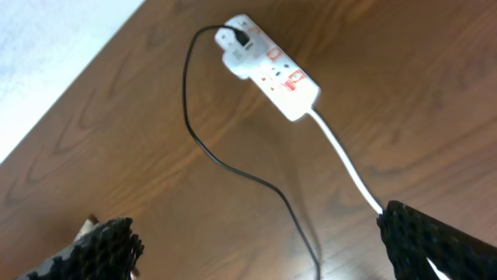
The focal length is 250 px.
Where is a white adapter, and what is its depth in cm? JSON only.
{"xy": [256, 61], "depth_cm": 38.5}
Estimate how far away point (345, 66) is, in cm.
38.7
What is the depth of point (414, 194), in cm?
33.9
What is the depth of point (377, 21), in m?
0.378
